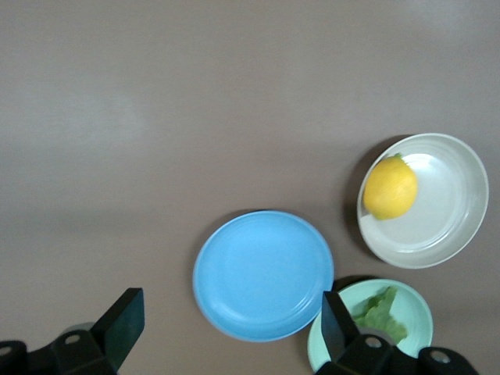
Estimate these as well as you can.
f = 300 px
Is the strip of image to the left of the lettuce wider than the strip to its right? yes
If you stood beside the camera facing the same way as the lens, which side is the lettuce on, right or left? right
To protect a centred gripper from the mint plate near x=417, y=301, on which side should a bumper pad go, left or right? right
